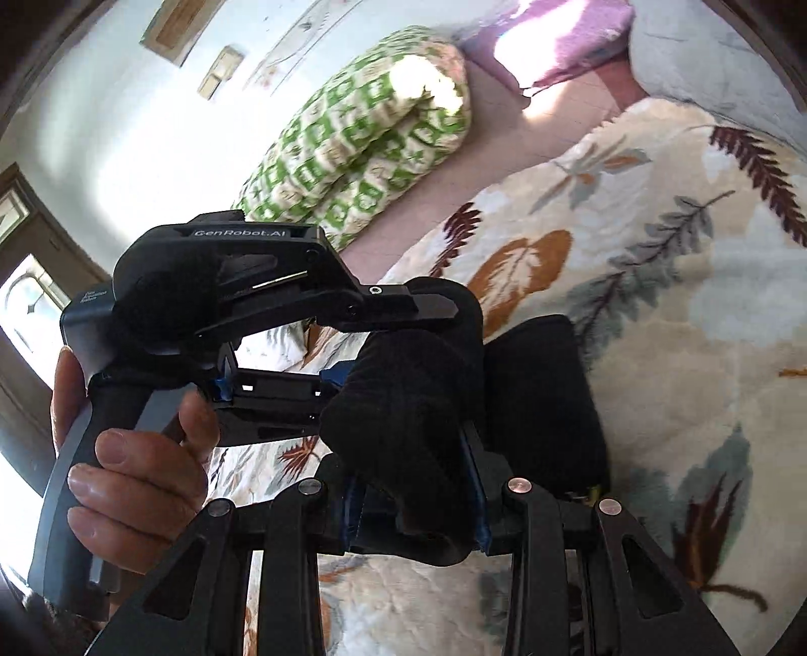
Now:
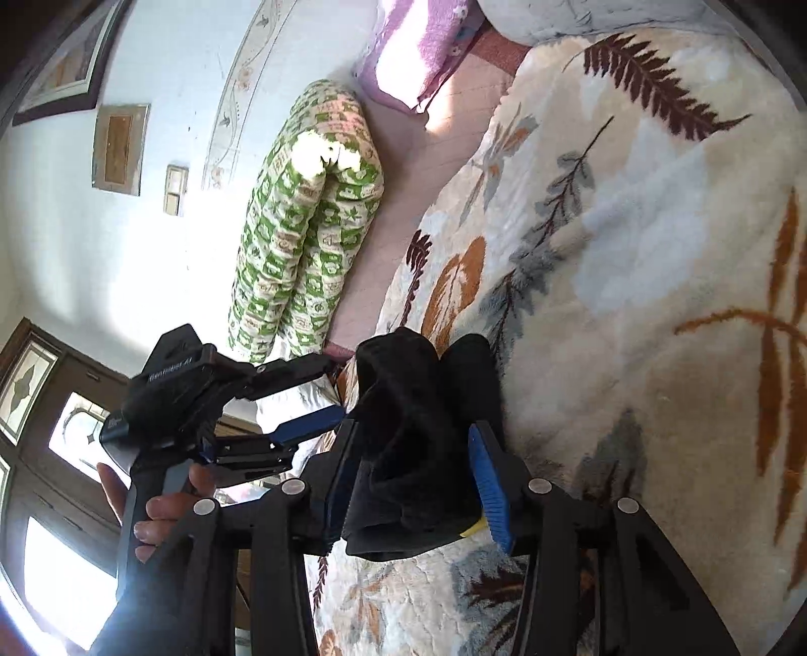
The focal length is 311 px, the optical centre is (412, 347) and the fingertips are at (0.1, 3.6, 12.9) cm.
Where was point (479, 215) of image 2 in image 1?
[563, 211]
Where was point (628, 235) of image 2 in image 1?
[741, 288]
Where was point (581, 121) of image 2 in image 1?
[703, 179]
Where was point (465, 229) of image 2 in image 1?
[540, 218]
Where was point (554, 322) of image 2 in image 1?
[663, 334]
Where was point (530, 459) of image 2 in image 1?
[625, 459]
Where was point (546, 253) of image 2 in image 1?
[667, 270]
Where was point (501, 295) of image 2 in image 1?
[600, 290]
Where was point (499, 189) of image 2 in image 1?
[594, 196]
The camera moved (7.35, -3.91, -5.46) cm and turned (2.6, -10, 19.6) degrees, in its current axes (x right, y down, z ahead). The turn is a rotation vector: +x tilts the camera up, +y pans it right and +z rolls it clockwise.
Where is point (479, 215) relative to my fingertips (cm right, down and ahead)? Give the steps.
Match in image 1: (563, 211)
Lens distortion: too large to triangulate
Depth by eye ~ 30.4 cm
Right of the camera ~ 7.2 cm
Down from the camera ~ -14.0 cm
Offset = (right, down, depth) - fingertips = (7.2, -14.0, 30.4) - (0.1, 3.6, 12.9) = (7.1, -17.6, 17.5) cm
Would closing now pinch that exact spot? no
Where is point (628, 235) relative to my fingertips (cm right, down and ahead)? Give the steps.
Match in image 1: (741, 288)
Lens distortion: too large to triangulate
Depth by eye ~ 11.9 cm
Right of the camera ~ 10.7 cm
Down from the camera ~ -5.5 cm
Offset = (right, down, depth) - fingertips = (10.7, -5.5, 11.9) - (0.1, 3.6, 12.9) = (10.6, -9.1, -1.0) cm
Would closing now pinch that exact spot? no
